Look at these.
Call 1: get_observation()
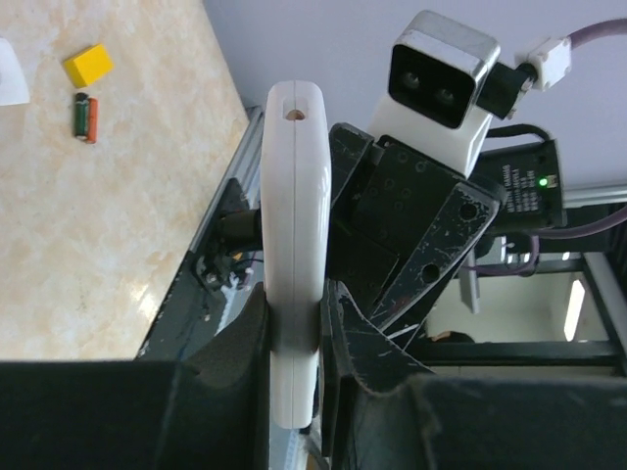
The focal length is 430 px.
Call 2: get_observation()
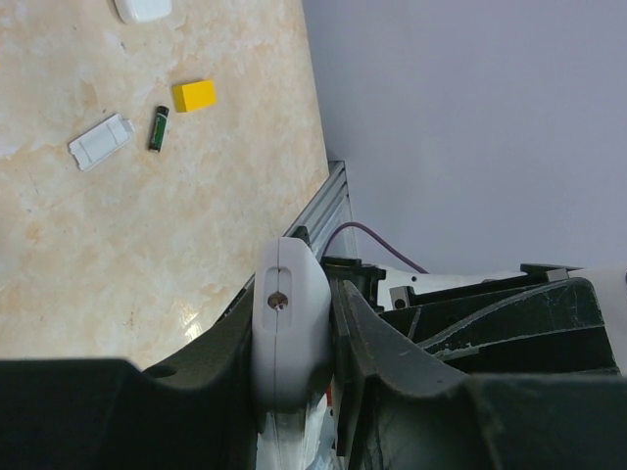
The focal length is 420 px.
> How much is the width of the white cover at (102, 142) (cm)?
approximately 2.3 cm
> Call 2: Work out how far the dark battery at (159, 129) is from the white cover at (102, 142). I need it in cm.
approximately 6.0 cm
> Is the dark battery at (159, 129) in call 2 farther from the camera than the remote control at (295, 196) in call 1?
yes
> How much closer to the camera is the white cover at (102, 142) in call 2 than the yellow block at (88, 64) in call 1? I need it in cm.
5.7 cm
